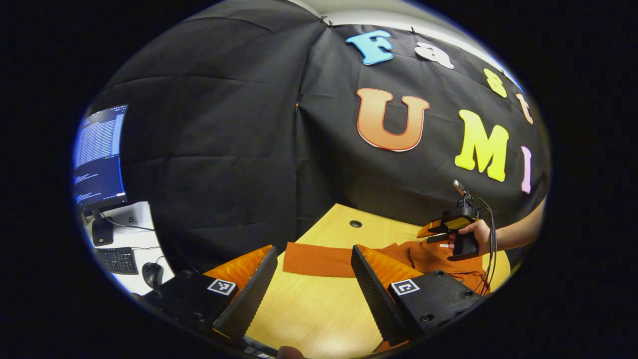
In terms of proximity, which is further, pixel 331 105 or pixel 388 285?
pixel 331 105

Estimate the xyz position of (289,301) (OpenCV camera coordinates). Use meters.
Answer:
(-0.056, 0.274, 0.231)

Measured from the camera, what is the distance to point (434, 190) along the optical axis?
1.773 feet

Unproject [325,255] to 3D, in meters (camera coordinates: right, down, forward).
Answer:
(0.023, 0.231, 0.400)

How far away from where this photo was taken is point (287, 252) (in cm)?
38.5

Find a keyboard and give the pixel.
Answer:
[116,260]

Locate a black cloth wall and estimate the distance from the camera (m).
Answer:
(225,149), 0.493 m

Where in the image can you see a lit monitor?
[97,155]

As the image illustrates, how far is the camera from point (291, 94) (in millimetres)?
609

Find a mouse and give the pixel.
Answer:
(151, 273)

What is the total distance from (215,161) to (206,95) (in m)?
0.282

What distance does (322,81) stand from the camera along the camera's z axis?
61.3 centimetres

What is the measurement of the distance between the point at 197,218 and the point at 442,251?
0.948 meters

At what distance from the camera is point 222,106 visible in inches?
16.97

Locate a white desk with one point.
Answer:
[130, 234]

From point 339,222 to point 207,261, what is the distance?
648 mm

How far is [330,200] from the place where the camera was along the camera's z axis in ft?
2.635

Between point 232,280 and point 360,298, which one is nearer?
point 232,280

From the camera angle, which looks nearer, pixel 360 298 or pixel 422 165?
pixel 360 298

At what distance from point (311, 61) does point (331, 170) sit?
0.657 meters

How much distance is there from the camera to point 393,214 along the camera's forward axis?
0.672m

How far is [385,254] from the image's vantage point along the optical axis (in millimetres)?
413

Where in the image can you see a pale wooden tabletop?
[319,309]
